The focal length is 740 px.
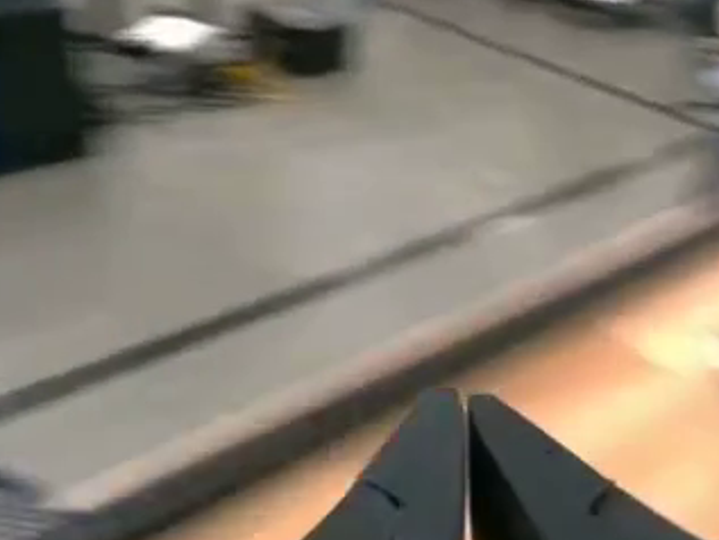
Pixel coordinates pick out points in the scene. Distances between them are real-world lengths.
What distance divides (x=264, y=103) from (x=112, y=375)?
1.554m

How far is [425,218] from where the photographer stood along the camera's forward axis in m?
2.167

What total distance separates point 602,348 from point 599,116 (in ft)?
8.862

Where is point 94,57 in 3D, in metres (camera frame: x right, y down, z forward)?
(-1.015, -0.815, 2.916)

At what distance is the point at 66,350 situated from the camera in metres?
1.632

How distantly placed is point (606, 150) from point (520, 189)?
497 mm

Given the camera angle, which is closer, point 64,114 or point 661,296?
point 661,296

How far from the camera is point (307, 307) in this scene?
179.5cm

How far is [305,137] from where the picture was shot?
2.614 m

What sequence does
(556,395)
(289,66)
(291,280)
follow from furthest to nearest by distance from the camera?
(289,66), (291,280), (556,395)

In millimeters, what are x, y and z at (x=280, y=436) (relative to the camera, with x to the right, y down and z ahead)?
(-33, 70, 310)

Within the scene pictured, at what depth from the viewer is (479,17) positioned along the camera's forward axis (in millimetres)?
3978

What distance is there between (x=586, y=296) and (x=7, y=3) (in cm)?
220.4

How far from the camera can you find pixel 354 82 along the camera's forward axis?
308.8cm

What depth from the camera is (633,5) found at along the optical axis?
152.75 inches

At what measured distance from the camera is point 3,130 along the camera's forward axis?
2.236 m

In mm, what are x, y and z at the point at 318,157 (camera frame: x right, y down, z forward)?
(-130, -372, 2479)

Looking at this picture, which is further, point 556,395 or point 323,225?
point 323,225

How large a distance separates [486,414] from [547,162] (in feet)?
8.345

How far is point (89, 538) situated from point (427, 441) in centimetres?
22.4

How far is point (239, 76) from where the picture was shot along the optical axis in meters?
2.980

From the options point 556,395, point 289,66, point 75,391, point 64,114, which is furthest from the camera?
point 289,66

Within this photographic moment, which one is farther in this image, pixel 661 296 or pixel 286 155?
pixel 286 155
